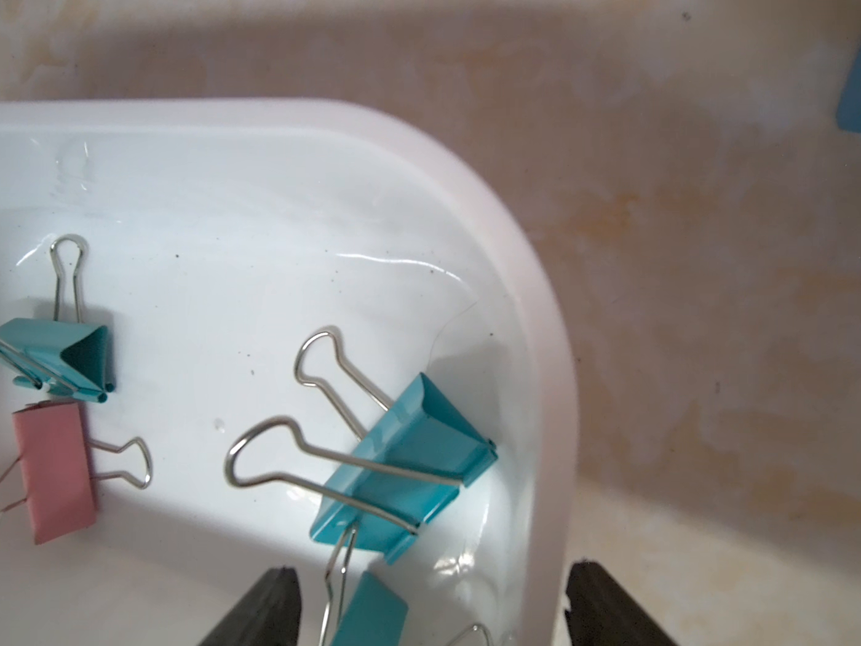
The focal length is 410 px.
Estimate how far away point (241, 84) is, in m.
0.15
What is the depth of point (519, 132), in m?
0.13
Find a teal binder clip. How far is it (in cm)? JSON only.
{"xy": [421, 452], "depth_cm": 13.4}
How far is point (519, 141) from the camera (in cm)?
12.8
